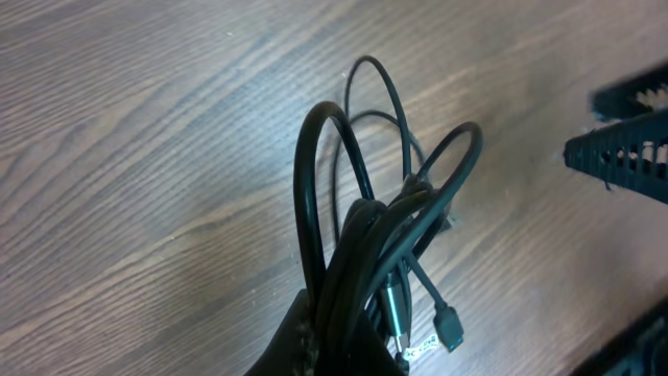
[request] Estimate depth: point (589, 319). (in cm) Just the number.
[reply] 39.7
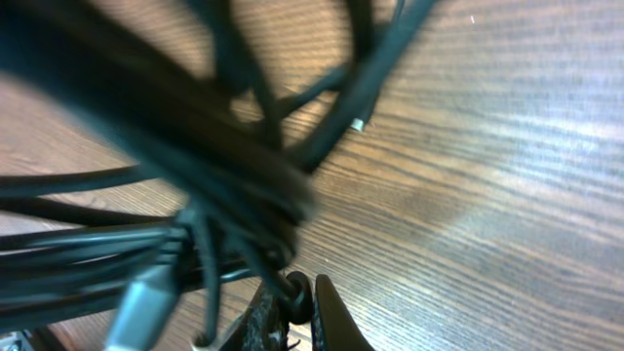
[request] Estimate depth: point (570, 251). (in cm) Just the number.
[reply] 15.6
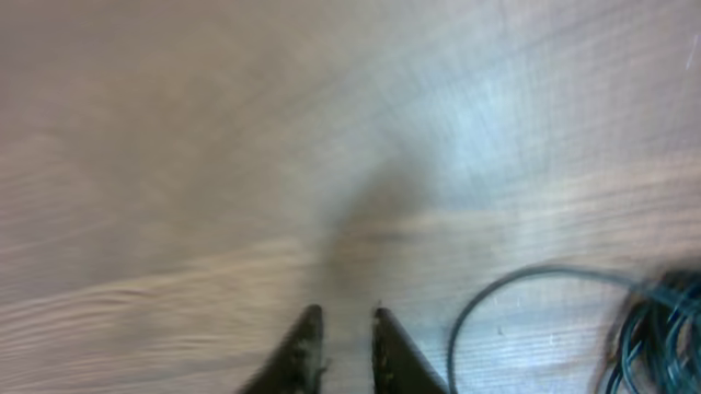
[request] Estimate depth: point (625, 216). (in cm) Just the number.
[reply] 20.4
